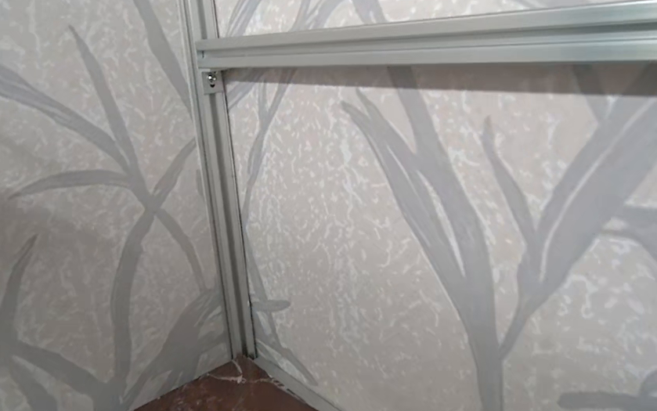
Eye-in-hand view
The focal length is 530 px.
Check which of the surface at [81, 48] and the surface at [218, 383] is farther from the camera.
surface at [218, 383]

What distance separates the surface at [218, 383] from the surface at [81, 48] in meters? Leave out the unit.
0.412

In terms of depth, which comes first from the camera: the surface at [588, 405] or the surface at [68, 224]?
surface at [588, 405]

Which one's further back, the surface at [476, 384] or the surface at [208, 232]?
surface at [208, 232]

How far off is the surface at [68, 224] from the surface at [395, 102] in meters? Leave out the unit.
0.396

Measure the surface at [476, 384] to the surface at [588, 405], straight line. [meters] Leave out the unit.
0.098

